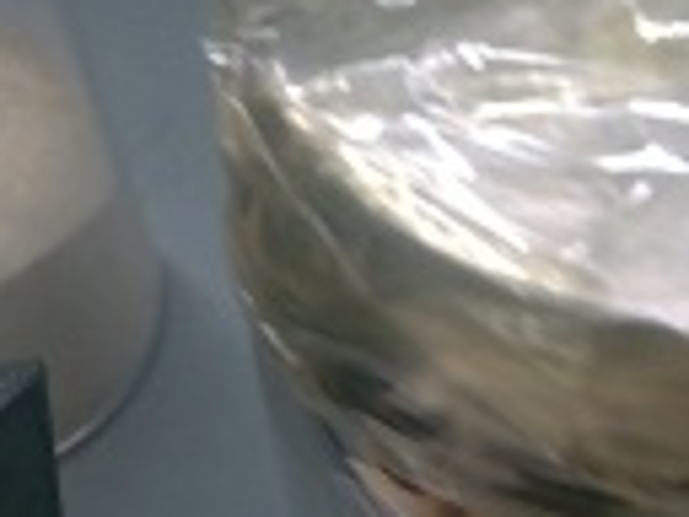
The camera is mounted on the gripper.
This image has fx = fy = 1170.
Between the point at (191, 417) and the point at (422, 245), the object deeper in the scene is the point at (191, 417).
The point at (94, 45) has a depth from the camera of 211 mm.
Checking the point at (29, 191) against the point at (115, 433), the farther from the camera turns out to be the point at (115, 433).
